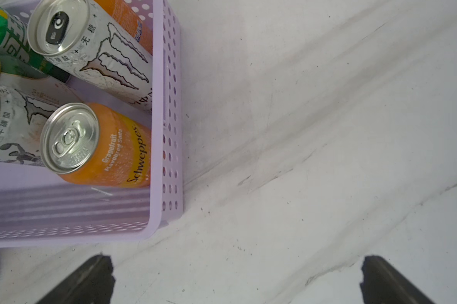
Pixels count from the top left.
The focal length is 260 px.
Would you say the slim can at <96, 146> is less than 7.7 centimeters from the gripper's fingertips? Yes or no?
no

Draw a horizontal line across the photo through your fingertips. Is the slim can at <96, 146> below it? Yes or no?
no

